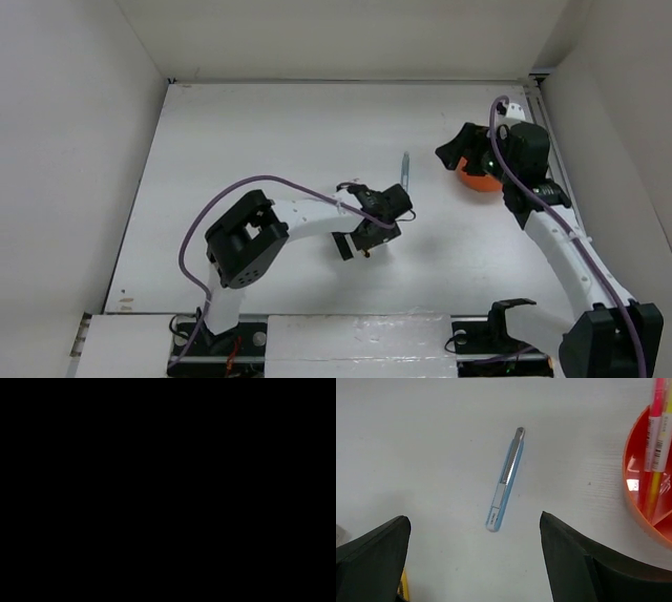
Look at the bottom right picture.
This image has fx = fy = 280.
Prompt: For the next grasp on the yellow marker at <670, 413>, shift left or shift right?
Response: Right.

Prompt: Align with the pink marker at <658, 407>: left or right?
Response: Right.

